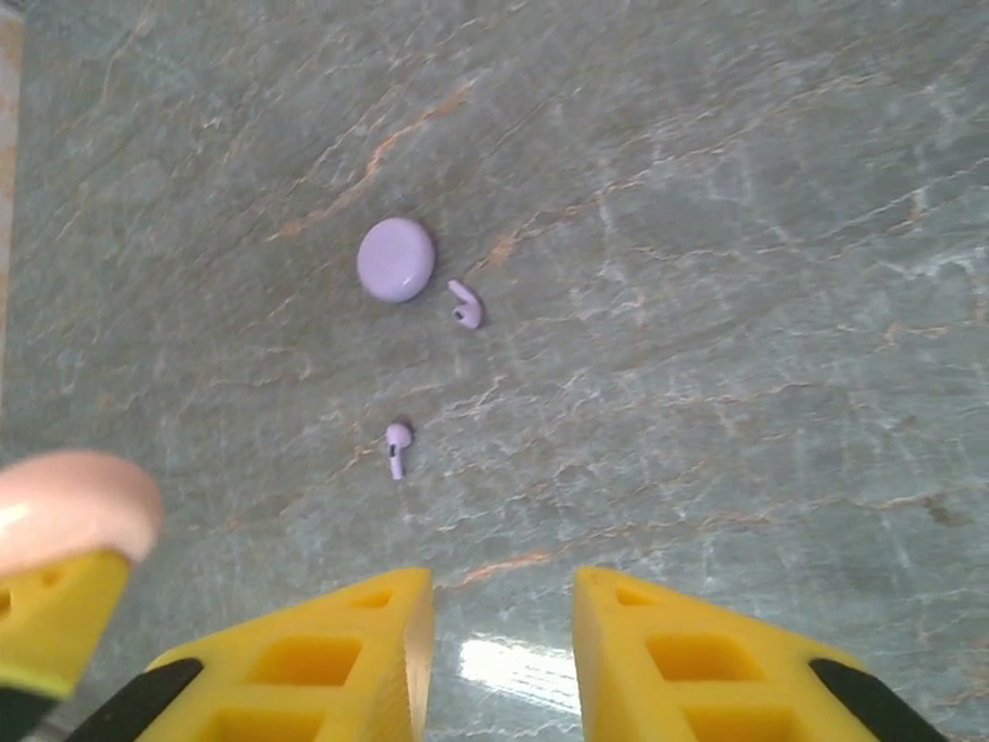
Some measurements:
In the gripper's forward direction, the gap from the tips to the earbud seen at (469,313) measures 9.6 inches.
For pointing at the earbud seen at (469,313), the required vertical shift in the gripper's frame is down.
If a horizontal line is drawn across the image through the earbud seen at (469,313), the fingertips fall below it.
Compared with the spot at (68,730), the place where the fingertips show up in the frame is higher.
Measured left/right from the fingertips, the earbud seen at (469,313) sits 0.7 inches left.
